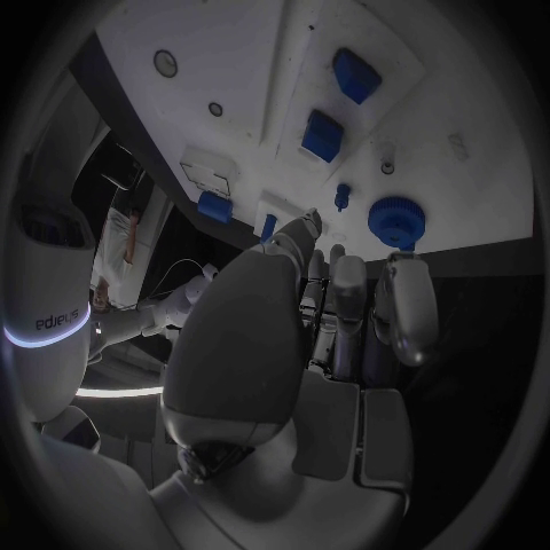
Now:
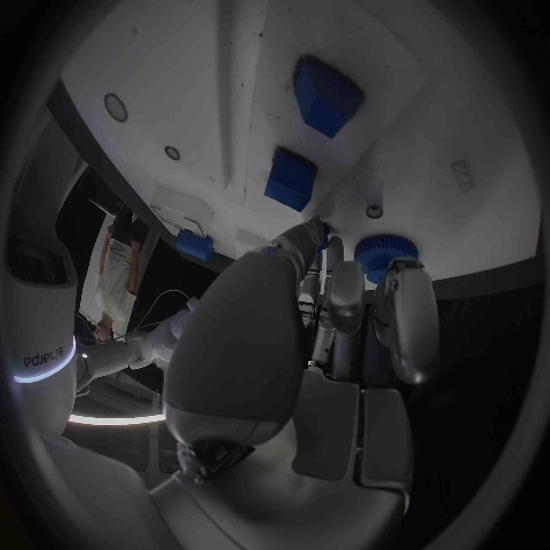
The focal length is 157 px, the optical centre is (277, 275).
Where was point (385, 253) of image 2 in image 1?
[396, 213]
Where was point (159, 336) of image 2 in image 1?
[173, 302]
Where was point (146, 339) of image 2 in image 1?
[159, 307]
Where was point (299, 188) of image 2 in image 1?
[331, 142]
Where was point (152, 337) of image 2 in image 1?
[166, 304]
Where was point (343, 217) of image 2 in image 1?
[361, 177]
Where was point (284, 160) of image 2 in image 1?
[318, 121]
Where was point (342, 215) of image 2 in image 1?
[360, 176]
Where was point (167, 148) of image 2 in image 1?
[212, 104]
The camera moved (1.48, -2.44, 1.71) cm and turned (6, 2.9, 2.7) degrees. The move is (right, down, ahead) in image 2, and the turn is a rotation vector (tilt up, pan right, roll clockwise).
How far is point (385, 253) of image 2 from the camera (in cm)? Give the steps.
In image 1: (396, 213)
Lens distortion: too large to triangulate
Depth ≈ 10.8 cm
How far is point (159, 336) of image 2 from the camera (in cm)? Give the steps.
In image 1: (173, 302)
Lens distortion: too large to triangulate
Depth ≈ 37.9 cm
